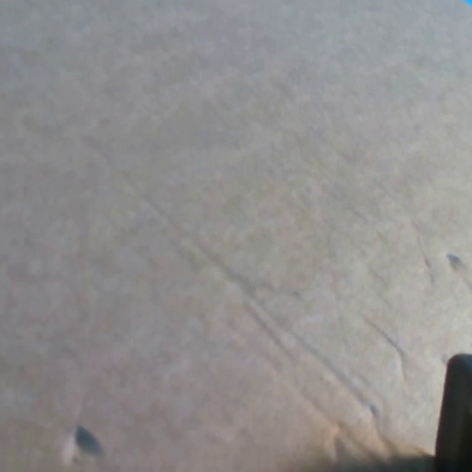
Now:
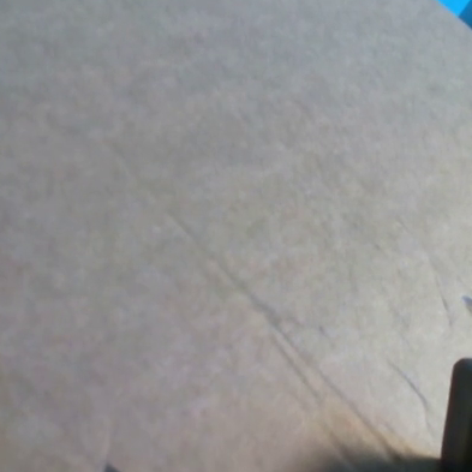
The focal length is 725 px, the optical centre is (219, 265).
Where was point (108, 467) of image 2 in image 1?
[79, 429]
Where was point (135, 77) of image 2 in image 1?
[111, 75]
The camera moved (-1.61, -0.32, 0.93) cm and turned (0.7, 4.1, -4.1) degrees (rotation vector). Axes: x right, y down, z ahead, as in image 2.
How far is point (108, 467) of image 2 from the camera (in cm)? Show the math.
Match in image 1: (79, 429)
Lens distortion: small
Without the rotation = (79, 429) rotated by (-0.7, -4.1, 4.1) degrees = (12, 429)
Shift in x = 12 − 108 = -96 px
Pixels from centre = 12 − 219 = -207 px
Depth = (focal length × move right − pixels from centre × move ahead) / shift = (725 × (-1.61) − (-207) × 0.93) / (-96) = (-1167.25 − (-192.51)) / (-96) = -974.74 / (-96) = 10.2 cm
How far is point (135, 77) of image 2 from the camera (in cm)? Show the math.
Match in image 1: (111, 75)
Lens distortion: small
Without the rotation = (111, 75) rotated by (-0.7, -4.1, 4.1) degrees = (72, 73)
Shift in x = 72 − 135 = -63 px
Pixels from centre = 72 − 219 = -147 px
Depth = (focal length × move right − pixels from centre × move ahead) / shift = (725 × (-1.61) − (-147) × 0.93) / (-63) = (-1167.25 − (-136.71)) / (-63) = -1030.54 / (-63) = 16.4 cm
